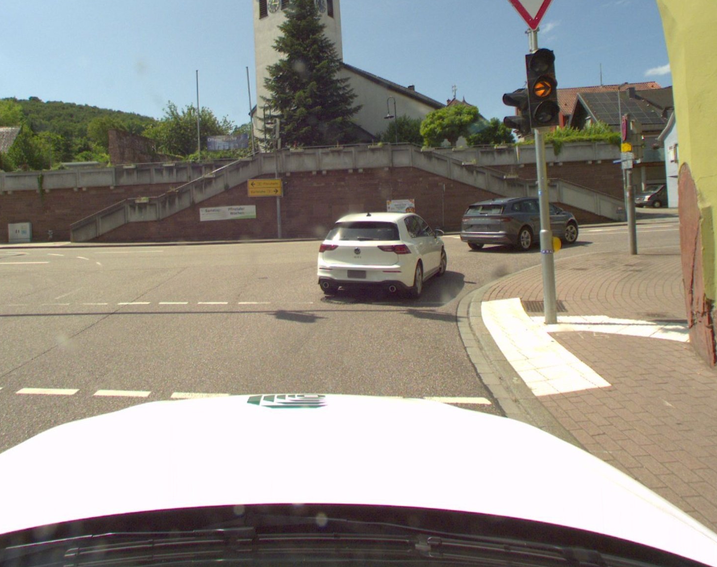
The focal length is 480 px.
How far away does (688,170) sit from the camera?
4.47 m

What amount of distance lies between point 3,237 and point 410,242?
32.4 metres

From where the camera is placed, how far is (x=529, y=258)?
43.6ft

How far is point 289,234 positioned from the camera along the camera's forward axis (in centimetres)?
2913

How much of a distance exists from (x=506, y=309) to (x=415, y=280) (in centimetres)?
153

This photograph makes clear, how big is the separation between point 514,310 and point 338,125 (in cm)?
2823

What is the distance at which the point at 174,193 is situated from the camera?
27632mm

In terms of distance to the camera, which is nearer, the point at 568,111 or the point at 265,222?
the point at 265,222

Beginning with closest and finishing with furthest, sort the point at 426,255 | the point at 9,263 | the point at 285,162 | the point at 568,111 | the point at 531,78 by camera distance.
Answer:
the point at 531,78, the point at 426,255, the point at 9,263, the point at 285,162, the point at 568,111

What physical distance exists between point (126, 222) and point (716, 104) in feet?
96.0

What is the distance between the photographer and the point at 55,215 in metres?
29.5

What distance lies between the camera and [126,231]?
27.8m

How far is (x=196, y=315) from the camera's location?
271 inches

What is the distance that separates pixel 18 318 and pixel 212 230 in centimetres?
2264

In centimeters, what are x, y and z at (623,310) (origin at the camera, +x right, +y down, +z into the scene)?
(334, 29, 701)

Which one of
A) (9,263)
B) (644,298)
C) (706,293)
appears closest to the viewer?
(706,293)

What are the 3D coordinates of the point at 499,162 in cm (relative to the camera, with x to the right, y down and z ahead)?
(911, -805, 3302)

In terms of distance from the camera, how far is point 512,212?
14.9 m

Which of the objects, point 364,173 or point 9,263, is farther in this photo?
point 364,173

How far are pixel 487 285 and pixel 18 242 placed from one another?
31987mm

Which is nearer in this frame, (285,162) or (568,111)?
(285,162)

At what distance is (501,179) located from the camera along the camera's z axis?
99.8ft

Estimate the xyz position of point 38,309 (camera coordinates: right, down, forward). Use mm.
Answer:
(-5188, 465, 7155)
